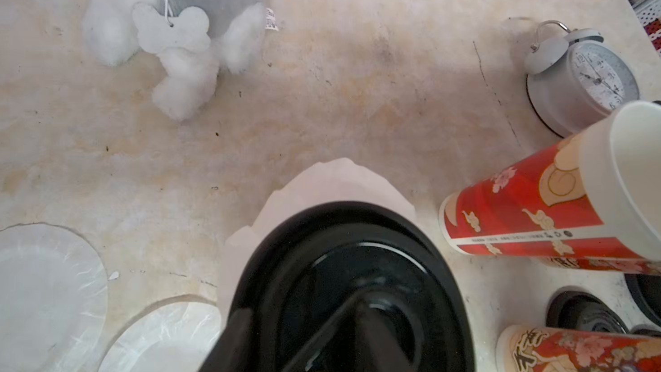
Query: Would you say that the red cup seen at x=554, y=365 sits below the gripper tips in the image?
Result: Yes.
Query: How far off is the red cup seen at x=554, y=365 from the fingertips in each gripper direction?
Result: Move the gripper 19.2 cm right, 15.2 cm down and 7.5 cm forward.
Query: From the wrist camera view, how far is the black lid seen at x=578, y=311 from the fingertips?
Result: 35.9 cm from the fingertips.
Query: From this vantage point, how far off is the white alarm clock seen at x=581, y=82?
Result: Around 36.0 cm.
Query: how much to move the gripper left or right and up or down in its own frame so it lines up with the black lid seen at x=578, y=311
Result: The alignment correction needed for the black lid seen at x=578, y=311 in the end effector's frame is 27.6 cm right and 18.1 cm down.
